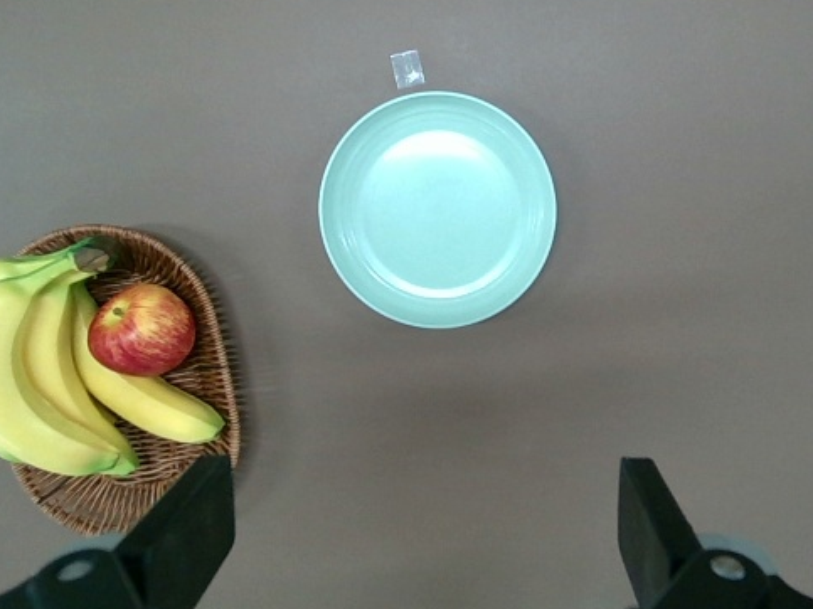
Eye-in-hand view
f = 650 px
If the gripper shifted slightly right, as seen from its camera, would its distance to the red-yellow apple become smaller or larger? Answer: larger
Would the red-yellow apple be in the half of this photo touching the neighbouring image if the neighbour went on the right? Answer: no
